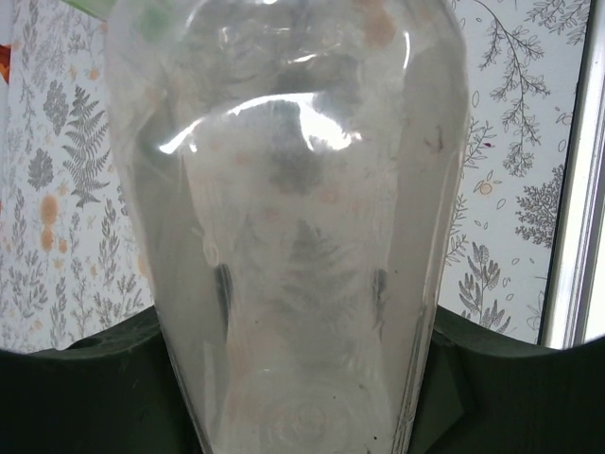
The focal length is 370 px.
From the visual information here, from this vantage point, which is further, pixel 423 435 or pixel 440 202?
pixel 440 202

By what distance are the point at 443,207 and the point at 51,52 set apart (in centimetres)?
54.9

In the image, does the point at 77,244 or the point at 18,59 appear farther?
the point at 18,59

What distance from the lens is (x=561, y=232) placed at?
239mm

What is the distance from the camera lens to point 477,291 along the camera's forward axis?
10.31 inches

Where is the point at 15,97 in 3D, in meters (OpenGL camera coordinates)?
(-0.420, 0.193, -0.544)

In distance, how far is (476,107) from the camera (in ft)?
0.857

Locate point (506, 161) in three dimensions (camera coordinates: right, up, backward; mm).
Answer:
(143, 46, -254)

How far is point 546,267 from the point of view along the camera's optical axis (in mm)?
243

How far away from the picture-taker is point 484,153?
0.853 feet

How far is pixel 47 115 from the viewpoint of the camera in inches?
19.86

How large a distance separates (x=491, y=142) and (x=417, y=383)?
0.222 meters

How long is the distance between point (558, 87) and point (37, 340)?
25.82 inches

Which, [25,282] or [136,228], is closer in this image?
[136,228]

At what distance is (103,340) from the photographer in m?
0.077

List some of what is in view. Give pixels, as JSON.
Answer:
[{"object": "clear bottle wall", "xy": [292, 218]}]

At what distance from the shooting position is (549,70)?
0.242m

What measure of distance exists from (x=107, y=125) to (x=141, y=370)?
0.452 metres
